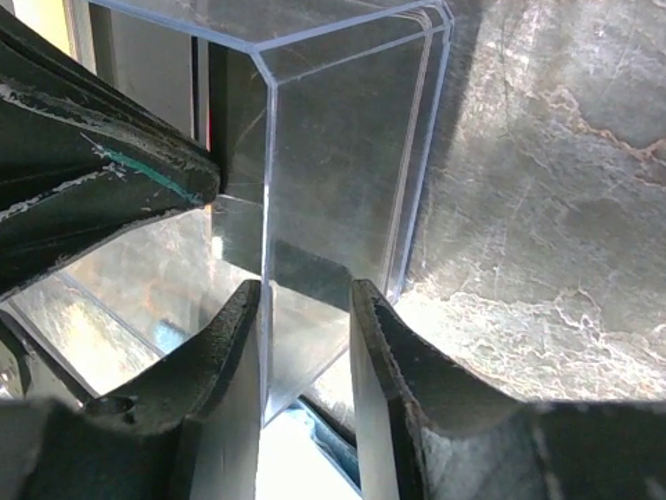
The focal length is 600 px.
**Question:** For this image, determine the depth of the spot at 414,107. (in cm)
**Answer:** about 14.7 centimeters

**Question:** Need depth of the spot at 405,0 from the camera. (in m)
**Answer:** about 0.136 meters

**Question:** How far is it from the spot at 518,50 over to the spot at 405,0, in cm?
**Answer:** about 2.8 centimeters

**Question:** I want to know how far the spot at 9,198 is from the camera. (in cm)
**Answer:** about 13.2 centimeters

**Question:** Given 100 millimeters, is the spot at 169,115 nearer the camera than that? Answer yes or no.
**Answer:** no

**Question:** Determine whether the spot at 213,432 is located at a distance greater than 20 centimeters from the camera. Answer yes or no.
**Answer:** no

